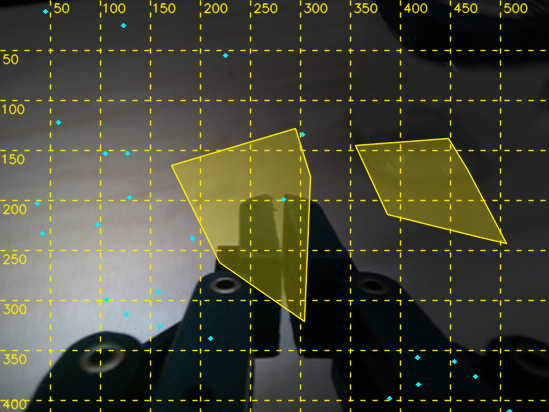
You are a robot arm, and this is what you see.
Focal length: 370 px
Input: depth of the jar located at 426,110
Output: ~245 mm
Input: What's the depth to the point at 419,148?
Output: ~221 mm
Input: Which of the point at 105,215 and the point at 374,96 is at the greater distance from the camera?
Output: the point at 374,96
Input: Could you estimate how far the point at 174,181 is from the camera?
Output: ~192 mm
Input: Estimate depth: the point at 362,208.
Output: ~189 mm
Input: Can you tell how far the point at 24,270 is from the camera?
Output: ~153 mm
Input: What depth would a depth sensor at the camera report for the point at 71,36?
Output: ~286 mm
